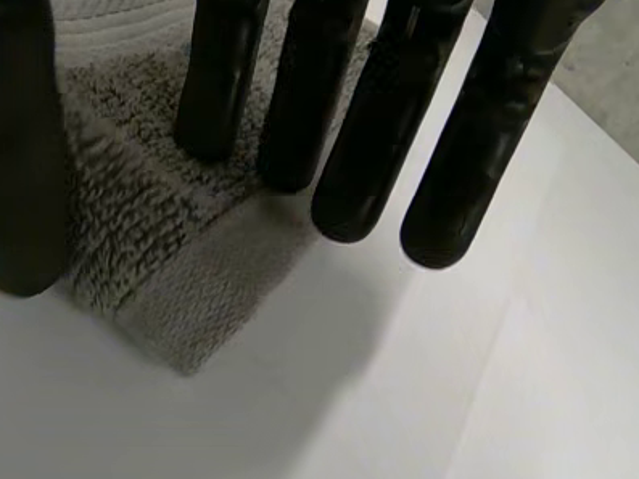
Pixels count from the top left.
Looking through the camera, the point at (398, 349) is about 18.0 cm away.
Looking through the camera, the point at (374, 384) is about 16.5 cm away.
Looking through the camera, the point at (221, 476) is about 11.9 cm away.
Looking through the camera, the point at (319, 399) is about 14.8 cm away.
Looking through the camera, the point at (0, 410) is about 9.8 cm away.
